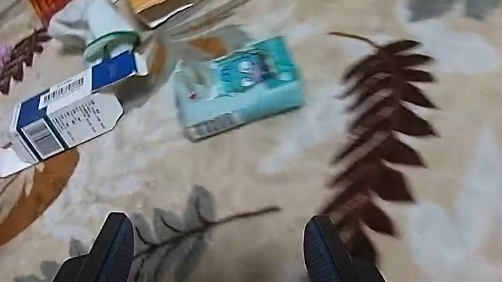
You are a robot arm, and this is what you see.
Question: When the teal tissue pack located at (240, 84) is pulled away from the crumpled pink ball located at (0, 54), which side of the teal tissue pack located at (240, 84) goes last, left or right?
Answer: Left

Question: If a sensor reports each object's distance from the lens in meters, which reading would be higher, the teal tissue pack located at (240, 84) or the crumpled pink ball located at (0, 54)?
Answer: The crumpled pink ball

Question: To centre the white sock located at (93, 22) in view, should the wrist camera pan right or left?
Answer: Left

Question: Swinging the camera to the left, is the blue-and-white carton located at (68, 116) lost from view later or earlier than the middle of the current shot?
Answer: Later

